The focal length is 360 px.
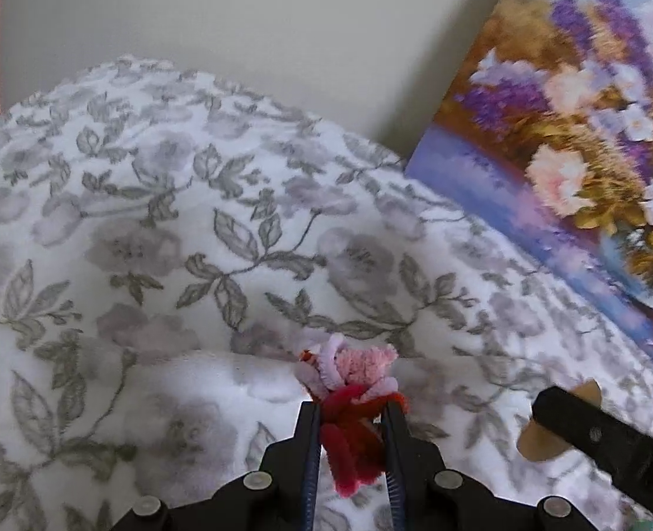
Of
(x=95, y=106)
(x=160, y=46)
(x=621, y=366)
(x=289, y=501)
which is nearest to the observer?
(x=289, y=501)

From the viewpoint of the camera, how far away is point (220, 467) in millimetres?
161

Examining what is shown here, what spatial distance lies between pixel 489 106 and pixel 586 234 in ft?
0.584

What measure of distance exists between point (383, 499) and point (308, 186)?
263 millimetres

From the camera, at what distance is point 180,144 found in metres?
0.326

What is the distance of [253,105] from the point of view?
0.410 metres

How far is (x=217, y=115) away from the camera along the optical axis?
0.378 m

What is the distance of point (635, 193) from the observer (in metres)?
0.283

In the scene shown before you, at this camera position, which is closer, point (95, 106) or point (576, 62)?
point (576, 62)

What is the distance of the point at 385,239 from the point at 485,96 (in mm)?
190

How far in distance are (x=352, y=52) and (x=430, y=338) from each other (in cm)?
35.2

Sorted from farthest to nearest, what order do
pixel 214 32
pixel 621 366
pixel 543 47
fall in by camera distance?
pixel 214 32, pixel 621 366, pixel 543 47

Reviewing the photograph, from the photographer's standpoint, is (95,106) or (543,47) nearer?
(543,47)

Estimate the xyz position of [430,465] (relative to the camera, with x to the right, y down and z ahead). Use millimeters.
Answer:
(25, 48, 75)

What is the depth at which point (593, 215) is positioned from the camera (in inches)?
12.57

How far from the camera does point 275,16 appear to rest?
1.292 ft

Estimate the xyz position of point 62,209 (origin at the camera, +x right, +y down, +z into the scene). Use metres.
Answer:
(-0.217, -0.055, 0.239)

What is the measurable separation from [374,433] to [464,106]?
1.125 ft

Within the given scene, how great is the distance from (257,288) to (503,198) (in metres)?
0.284

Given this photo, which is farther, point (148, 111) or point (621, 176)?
point (148, 111)

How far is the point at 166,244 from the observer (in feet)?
0.804

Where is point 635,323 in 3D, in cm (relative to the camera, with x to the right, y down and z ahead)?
(40.2, 5.8, 34.0)

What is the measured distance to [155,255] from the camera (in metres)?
0.237
